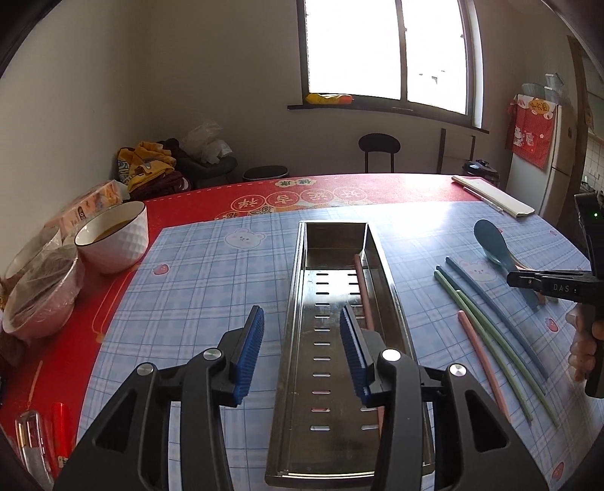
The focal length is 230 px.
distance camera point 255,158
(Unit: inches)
47.0 in.
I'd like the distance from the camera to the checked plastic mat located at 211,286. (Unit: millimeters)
266 mm.
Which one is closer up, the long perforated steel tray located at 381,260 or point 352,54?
The long perforated steel tray located at 381,260.
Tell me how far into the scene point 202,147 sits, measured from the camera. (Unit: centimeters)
92.1 cm.
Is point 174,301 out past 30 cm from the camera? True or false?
False.
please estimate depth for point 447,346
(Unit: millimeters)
178 mm.
